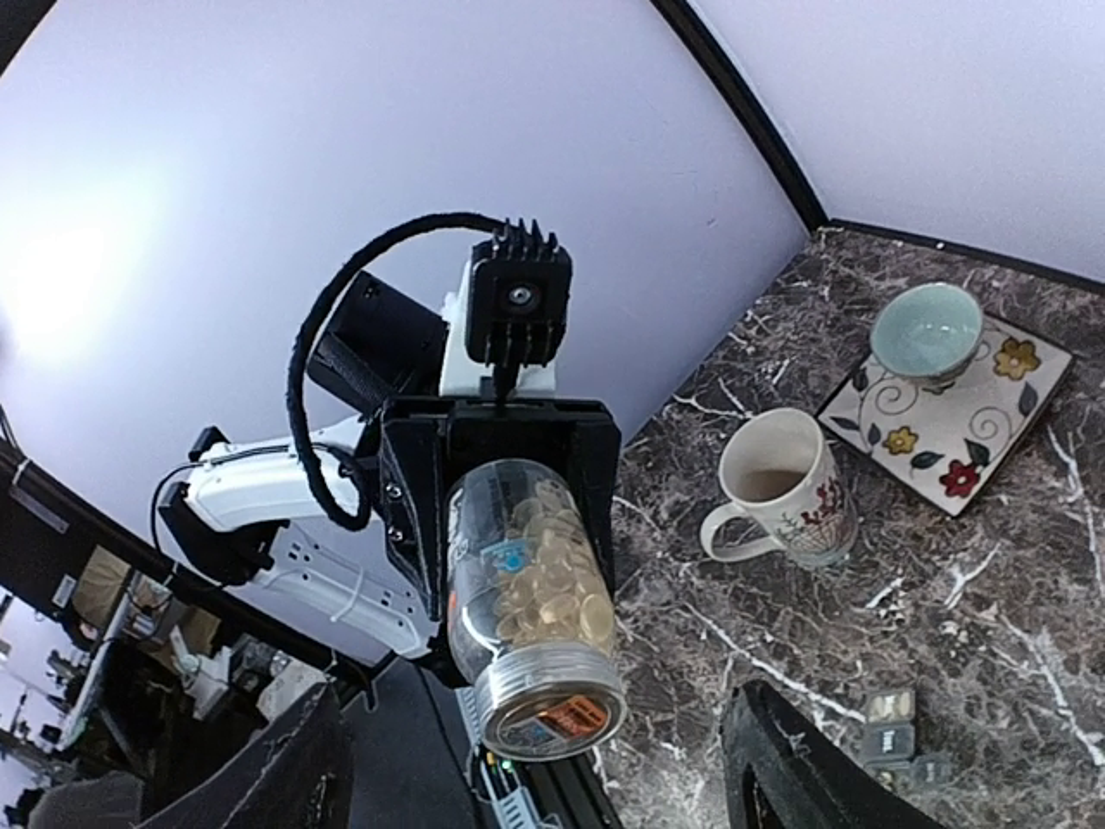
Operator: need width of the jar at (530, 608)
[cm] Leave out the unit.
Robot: 4.7
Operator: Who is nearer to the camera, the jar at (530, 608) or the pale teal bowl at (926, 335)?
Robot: jar
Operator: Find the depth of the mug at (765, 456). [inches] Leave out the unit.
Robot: 19.2
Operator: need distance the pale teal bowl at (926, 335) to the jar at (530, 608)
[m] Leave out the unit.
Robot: 0.533
